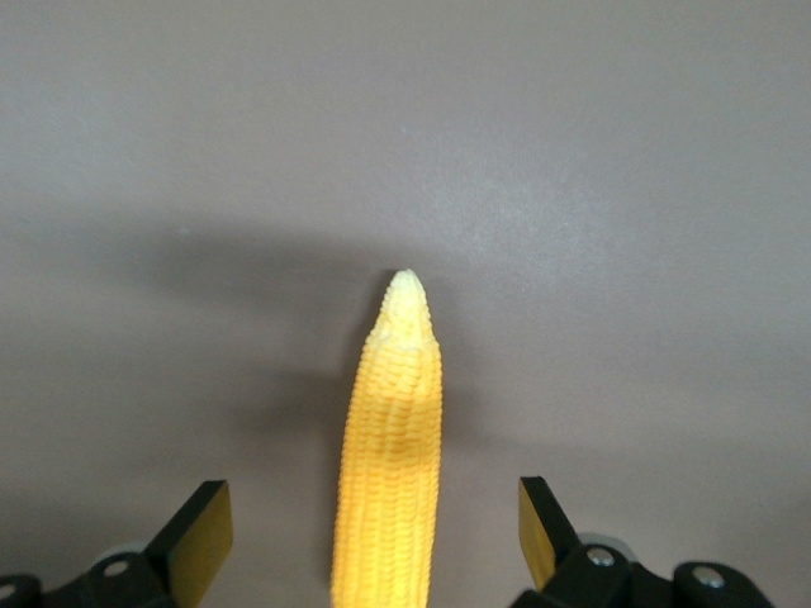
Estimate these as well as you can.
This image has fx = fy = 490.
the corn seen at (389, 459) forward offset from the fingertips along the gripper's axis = 0.038 m
